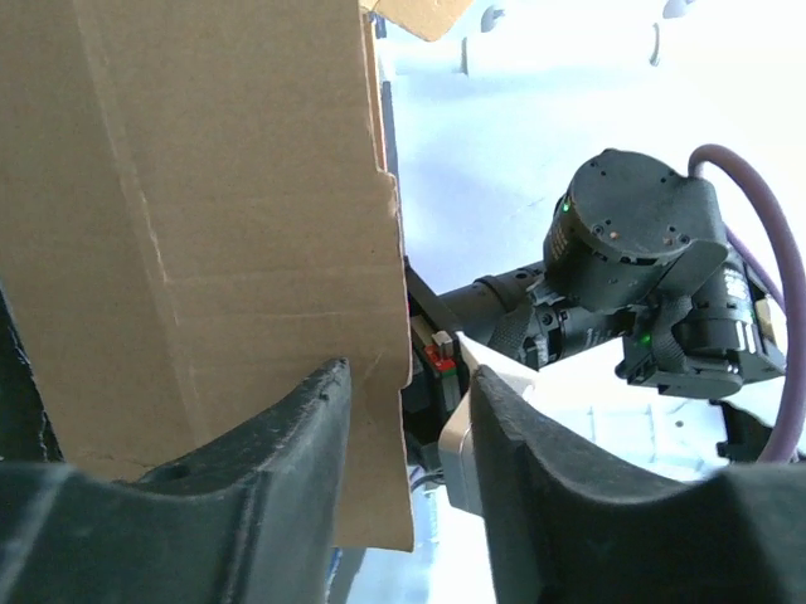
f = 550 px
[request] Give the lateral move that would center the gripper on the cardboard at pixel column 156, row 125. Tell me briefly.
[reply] Roughly 5.7 centimeters left for the cardboard at pixel column 156, row 125.
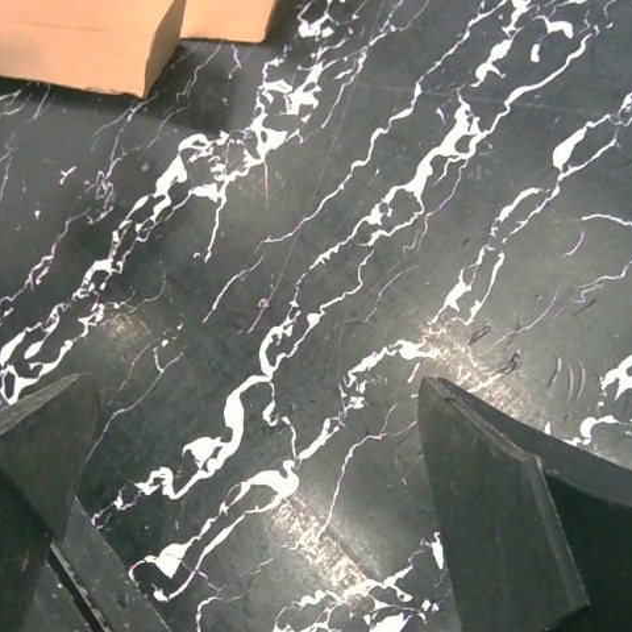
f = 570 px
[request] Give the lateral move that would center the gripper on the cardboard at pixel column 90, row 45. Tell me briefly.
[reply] Roughly 13.2 centimeters left for the cardboard at pixel column 90, row 45.
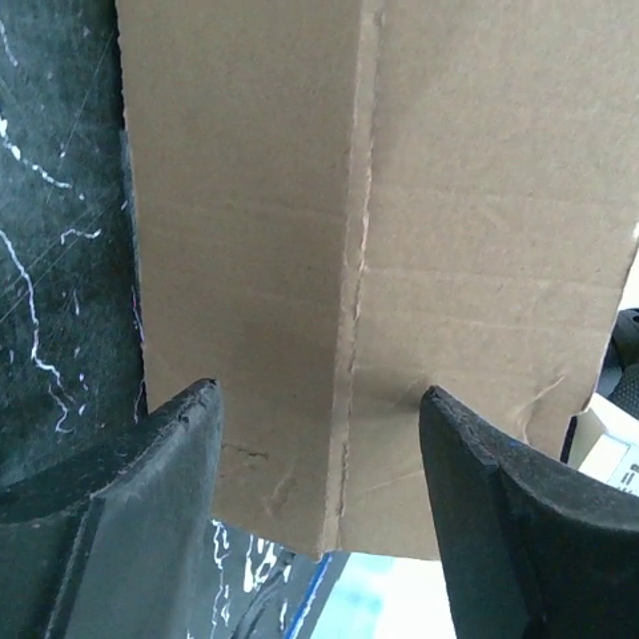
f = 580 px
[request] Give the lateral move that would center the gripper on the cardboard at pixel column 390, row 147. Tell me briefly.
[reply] Roughly 1.6 centimeters right for the cardboard at pixel column 390, row 147.
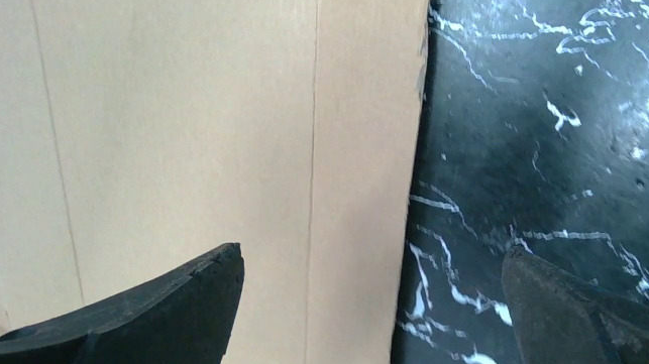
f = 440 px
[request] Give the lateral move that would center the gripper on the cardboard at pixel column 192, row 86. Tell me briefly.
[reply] Roughly 10.2 centimeters left for the cardboard at pixel column 192, row 86.
